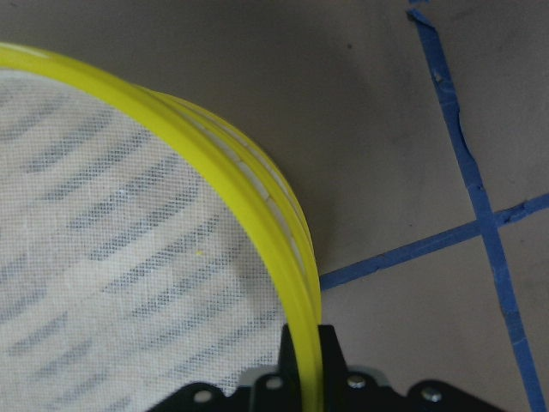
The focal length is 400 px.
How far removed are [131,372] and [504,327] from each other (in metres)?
0.226

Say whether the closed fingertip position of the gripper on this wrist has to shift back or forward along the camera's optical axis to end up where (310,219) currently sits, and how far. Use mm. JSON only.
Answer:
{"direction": "forward", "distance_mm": 83}

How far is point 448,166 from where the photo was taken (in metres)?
0.235

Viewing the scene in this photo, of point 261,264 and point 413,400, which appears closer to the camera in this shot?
point 413,400

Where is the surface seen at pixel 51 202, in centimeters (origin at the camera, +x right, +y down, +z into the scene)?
(-8.6, -0.1, 15.3)

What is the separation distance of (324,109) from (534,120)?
0.121 m

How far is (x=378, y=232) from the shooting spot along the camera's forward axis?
24.4 cm

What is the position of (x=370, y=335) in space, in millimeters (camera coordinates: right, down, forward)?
(61, 84, 258)

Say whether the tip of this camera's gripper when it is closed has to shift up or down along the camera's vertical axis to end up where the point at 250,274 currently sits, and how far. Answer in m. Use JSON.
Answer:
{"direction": "up", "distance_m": 0.032}

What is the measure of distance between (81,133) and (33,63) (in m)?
0.045

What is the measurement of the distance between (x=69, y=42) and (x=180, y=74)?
0.065m

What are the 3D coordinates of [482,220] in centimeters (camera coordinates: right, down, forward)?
(12.5, 0.9, 24.1)

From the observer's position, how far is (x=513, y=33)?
0.718 feet

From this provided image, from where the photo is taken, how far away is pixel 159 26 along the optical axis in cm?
22.2

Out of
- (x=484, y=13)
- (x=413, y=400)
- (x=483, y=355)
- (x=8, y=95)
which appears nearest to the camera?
(x=413, y=400)

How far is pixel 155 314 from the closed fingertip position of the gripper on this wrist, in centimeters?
6.2

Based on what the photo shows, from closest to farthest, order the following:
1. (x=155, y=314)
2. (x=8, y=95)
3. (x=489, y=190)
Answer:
1. (x=8, y=95)
2. (x=155, y=314)
3. (x=489, y=190)

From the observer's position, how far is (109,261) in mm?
159

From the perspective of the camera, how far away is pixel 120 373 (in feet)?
0.542

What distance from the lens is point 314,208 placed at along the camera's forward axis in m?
0.242

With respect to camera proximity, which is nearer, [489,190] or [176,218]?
[176,218]

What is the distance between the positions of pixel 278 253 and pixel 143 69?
0.167 metres

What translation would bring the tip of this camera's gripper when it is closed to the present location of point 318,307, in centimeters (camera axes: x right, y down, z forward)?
(0.7, -1.3, 1.5)

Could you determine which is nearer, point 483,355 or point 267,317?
point 267,317

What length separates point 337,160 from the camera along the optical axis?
0.235 metres

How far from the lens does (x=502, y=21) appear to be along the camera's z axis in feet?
0.714

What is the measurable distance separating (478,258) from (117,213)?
21.0 cm
